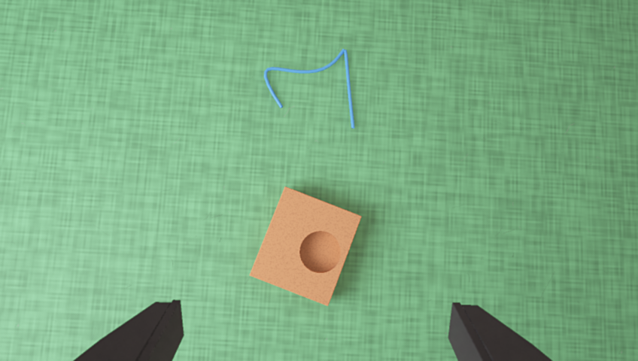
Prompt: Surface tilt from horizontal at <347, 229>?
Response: 0 deg

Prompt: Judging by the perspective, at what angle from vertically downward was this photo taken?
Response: 7 deg

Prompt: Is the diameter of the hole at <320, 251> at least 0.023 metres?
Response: Yes

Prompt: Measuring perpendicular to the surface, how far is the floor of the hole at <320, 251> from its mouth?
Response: 0.015 metres

